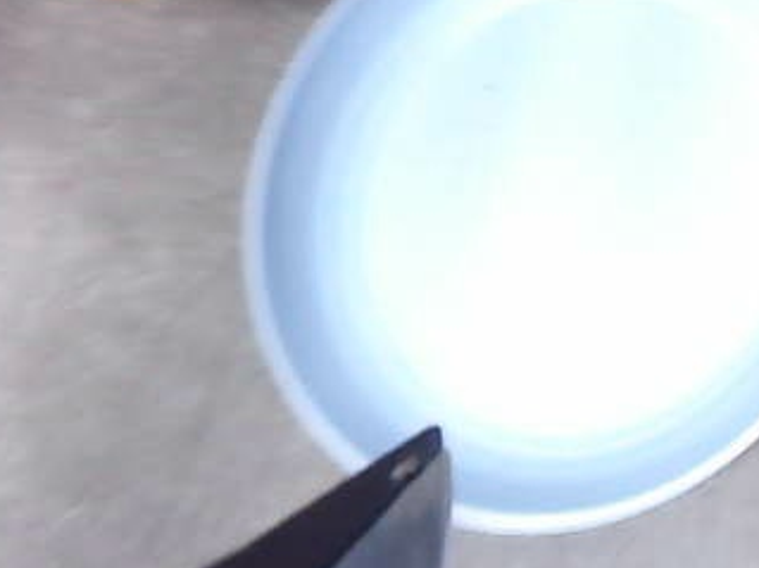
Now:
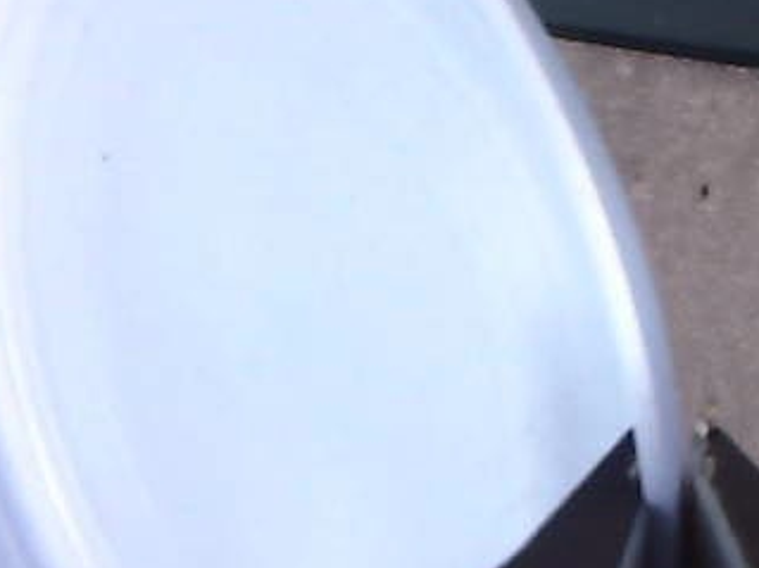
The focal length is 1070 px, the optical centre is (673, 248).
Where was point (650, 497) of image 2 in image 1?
on the gripper
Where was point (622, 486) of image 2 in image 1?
on the gripper
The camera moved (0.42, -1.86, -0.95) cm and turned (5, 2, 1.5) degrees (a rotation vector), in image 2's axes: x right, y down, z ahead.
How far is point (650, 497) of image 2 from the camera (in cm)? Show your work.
In image 1: it moves with the camera, so can't triangulate
Estimated depth ≈ 11.2 cm
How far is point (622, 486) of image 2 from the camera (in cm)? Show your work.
In image 1: it moves with the camera, so can't triangulate
Estimated depth ≈ 11.1 cm
